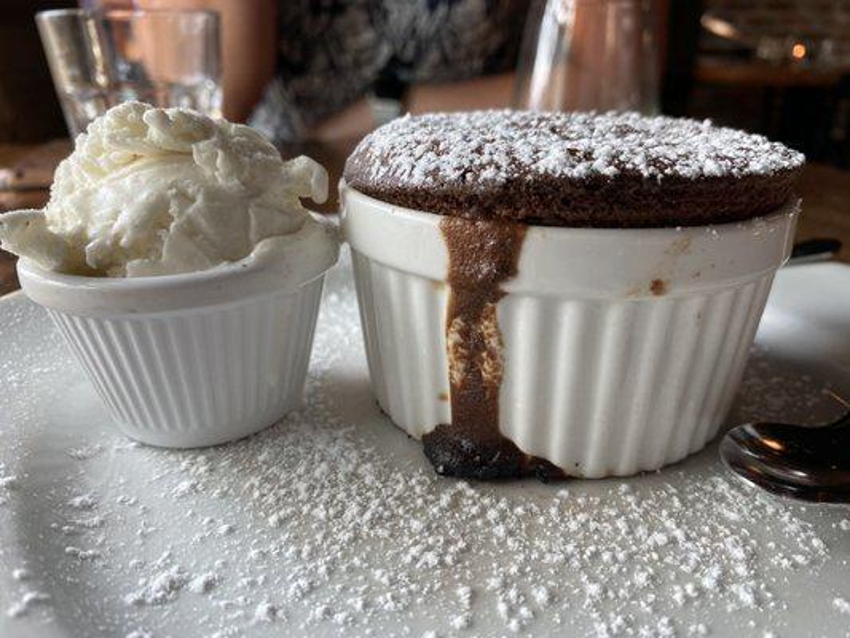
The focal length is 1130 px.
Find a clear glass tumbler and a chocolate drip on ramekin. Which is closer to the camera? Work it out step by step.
Clear glass tumbler: at (131, 59), depth ≈ 44.1 cm
Chocolate drip on ramekin: at (477, 354), depth ≈ 24.8 cm
Compare the depths: 24.8 < 44.1
Closer to the camera: chocolate drip on ramekin
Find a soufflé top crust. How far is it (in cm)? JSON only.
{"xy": [574, 168], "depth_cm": 23.0}
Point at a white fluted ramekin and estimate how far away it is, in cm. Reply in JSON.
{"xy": [574, 332], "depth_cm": 24.0}
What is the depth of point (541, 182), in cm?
23.0
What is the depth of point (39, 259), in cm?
24.1
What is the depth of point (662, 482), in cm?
25.5
